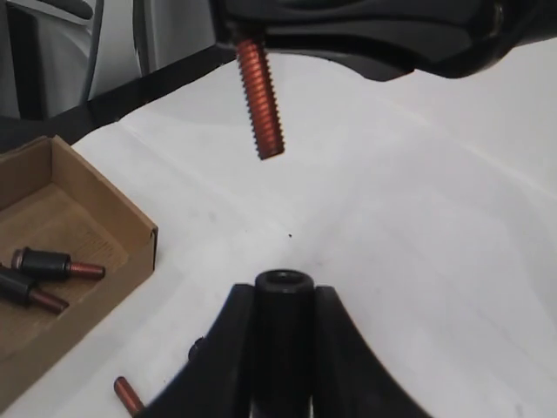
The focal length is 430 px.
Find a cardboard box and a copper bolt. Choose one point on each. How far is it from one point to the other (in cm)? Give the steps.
Cardboard box: at (58, 205), depth ≈ 39.6 cm
Copper bolt: at (252, 57), depth ≈ 11.8 cm
Difference across the image ≈ 20.0 cm
Depth difference = 39.6 - 11.8 = 27.8 cm
Total distance = sqrt(difference across the image^2 + depth difference^2) = sqrt(20.0^2 + 27.8^2) = 34.2 cm
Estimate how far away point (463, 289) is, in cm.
40.4
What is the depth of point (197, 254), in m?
0.382
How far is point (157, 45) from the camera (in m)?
0.707
